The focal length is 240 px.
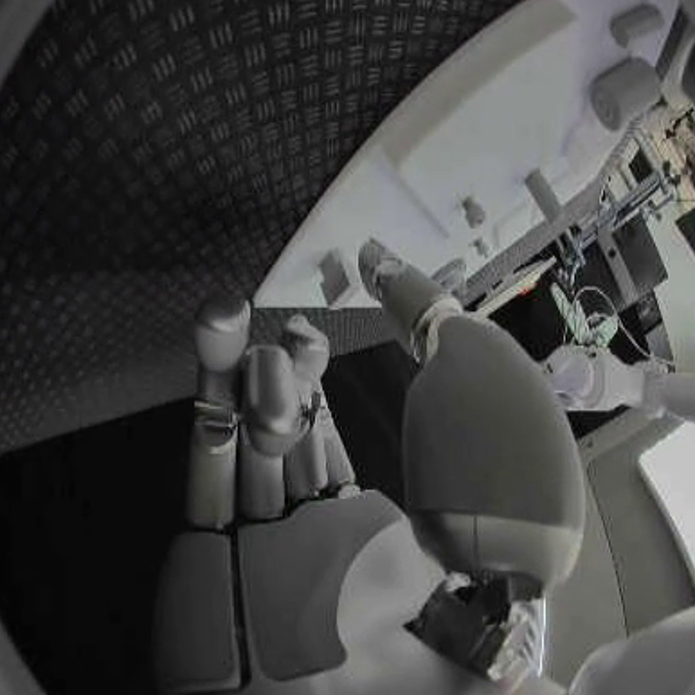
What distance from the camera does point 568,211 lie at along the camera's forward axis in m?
0.356

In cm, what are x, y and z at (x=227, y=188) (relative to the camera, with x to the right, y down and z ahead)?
(-5.0, -5.2, 8.5)

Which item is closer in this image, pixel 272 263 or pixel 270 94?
pixel 270 94

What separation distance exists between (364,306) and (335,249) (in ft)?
0.413

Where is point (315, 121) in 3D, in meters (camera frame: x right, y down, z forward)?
(-0.013, -0.071, 0.080)

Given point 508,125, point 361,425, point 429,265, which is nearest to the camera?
point 508,125

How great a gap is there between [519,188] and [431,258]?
10.5cm

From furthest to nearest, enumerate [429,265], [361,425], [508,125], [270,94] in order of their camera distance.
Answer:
1. [361,425]
2. [429,265]
3. [508,125]
4. [270,94]

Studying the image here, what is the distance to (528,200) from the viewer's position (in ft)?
0.689

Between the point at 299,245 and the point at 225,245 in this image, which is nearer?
the point at 225,245

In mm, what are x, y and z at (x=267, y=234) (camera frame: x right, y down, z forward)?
(-42, -47, 118)

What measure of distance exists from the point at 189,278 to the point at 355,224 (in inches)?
3.77

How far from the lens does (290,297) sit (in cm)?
17.2

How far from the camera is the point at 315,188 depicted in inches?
4.28

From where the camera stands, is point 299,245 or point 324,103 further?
point 299,245

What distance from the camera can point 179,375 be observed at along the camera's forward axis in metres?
0.178

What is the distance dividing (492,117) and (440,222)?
2.66 inches

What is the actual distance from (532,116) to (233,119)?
0.483 feet

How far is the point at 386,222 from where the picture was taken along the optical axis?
14.9 cm

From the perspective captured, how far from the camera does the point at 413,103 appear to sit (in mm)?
82

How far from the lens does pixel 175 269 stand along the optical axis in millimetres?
100

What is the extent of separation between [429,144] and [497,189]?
0.096m

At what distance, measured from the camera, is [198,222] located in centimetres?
8.9
